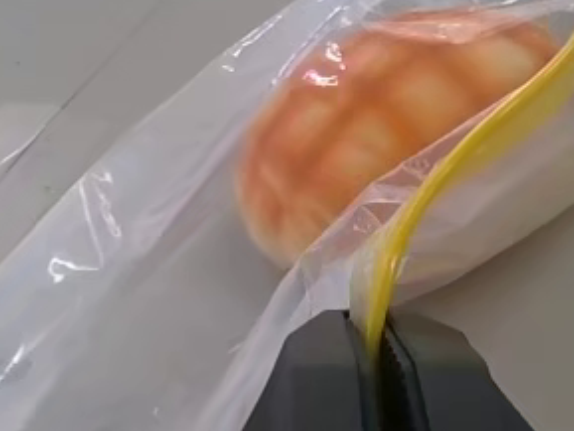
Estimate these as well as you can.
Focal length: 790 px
* **point (332, 34) observed depth:** 0.231 meters
* **point (66, 342) distance from viewpoint:** 0.201 meters
* **point (120, 362) camera range:** 0.192 meters
* **closest between point (28, 233) and point (362, 167):** Point (362, 167)
